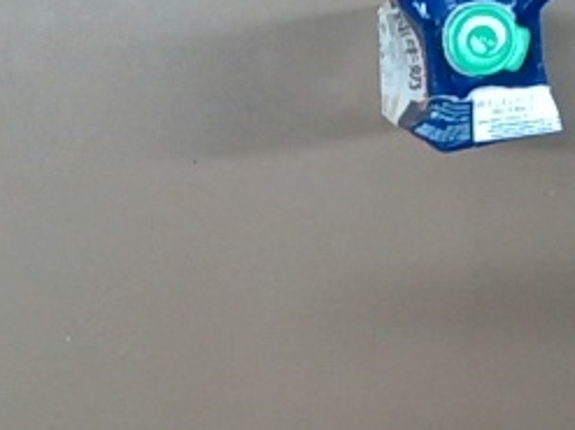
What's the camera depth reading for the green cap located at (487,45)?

Approximately 395 mm

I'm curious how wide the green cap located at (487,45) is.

Approximately 37 mm

